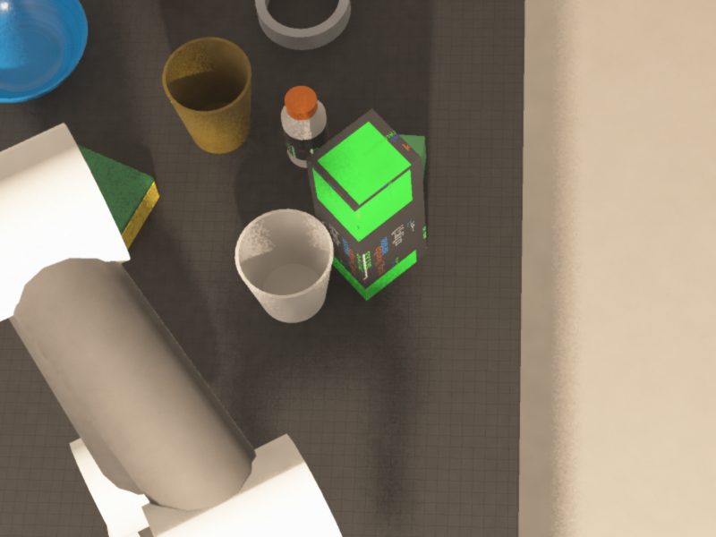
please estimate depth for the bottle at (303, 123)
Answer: I'd say 1.68 meters.
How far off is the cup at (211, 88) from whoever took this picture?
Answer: 1.76 meters or so.
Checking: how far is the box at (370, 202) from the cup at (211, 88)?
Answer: About 0.31 meters.
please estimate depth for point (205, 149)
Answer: Roughly 1.76 meters from the viewpoint.
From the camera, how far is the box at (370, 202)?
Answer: It's 1.52 meters away.
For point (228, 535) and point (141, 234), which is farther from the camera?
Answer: Probably point (141, 234).
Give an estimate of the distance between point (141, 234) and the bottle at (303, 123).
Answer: Looks like 0.19 meters.
